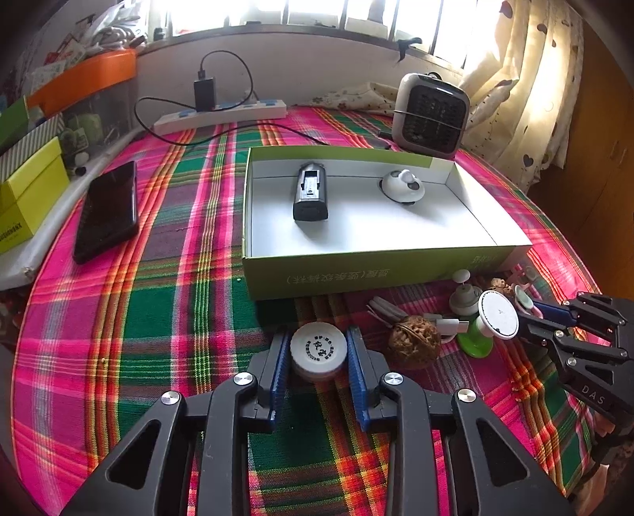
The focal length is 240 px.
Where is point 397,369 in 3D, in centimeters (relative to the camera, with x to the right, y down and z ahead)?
(4.4, 5.4, 12.1)

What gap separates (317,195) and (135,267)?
14.9 cm

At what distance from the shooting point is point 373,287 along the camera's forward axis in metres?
0.15

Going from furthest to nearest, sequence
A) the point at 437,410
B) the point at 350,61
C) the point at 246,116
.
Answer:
the point at 350,61
the point at 246,116
the point at 437,410

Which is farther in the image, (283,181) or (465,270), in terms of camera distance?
(283,181)

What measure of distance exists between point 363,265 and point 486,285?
122 mm

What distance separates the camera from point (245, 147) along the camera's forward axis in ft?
0.92

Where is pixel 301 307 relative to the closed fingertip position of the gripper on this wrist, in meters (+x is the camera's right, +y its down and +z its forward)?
(-0.009, -0.013, 0.011)

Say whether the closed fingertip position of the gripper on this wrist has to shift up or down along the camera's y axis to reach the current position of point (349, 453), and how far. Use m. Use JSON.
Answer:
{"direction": "down", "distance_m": 0.051}

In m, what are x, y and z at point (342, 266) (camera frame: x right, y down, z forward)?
(0.013, -0.002, 0.126)

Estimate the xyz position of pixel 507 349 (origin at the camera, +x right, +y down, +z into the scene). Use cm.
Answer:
(13.7, 5.7, 13.0)

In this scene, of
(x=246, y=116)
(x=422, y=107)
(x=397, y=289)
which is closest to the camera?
(x=397, y=289)

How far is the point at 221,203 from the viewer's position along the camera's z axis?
0.647 feet

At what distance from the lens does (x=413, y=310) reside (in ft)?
0.48

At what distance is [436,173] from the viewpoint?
25.4cm

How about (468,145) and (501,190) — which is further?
(468,145)

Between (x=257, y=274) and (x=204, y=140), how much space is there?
295 mm

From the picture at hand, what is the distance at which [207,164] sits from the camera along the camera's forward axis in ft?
0.81

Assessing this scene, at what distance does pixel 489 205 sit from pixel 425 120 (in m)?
0.18

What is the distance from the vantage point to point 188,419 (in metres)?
0.06

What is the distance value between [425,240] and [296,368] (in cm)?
14.9

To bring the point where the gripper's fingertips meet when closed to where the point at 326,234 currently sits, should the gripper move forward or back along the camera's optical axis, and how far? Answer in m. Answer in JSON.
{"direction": "forward", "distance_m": 0.050}

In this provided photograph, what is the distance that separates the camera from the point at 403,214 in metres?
0.21

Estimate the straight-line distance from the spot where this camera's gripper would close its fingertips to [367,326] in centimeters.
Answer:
3.0

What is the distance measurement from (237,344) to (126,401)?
0.253 ft

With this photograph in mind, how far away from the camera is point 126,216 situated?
0.17 m
